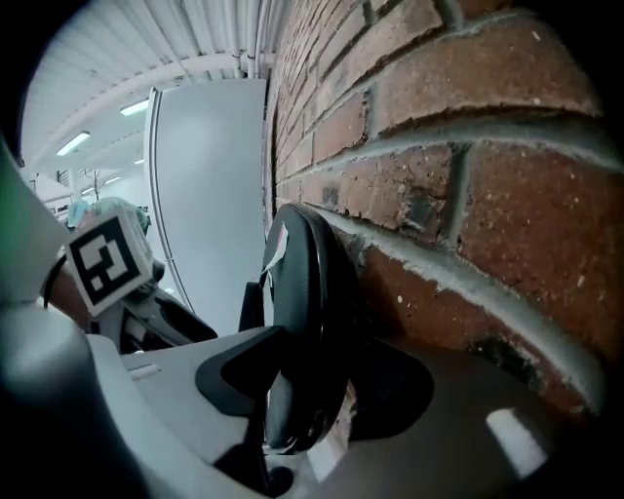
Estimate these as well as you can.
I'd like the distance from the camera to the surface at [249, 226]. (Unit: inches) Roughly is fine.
The surface at [249, 226] sits about 25 in away.

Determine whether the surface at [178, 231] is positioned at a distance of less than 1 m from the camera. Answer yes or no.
yes

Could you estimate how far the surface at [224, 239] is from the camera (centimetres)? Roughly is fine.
I'd estimate 63 cm.

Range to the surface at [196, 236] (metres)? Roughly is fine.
It's roughly 0.58 m from the lens.

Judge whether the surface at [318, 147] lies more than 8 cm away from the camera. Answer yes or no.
yes

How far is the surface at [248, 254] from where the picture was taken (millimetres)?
The depth is 698 mm.

